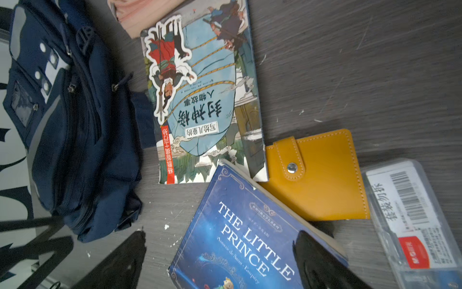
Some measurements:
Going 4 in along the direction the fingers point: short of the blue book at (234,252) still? no
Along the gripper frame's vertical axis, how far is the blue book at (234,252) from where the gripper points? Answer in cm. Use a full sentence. The gripper's vertical error to the blue book at (234,252), expressed in its own frame, is 11.2 cm down.
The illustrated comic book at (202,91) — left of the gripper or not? yes
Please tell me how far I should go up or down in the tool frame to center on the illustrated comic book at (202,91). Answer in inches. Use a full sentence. The TCP, moving up or down in the end effector's frame to center on the illustrated comic book at (202,91), needs to go 1.9 in up.
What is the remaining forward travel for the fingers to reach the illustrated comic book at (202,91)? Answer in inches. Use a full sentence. In the pointing direction, the distance still to close between the jaws and the illustrated comic book at (202,91) is 6.6 in.
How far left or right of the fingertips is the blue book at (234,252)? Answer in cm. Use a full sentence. For the fingers to line up with the blue book at (234,252), the hand should shift 1.6 cm right.
